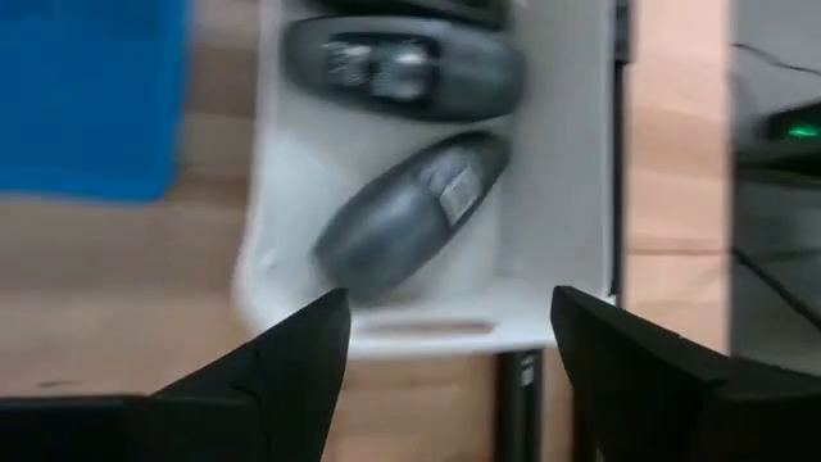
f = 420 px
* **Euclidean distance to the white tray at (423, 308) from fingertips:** 10.7 centimeters
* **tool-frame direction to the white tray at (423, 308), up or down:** down
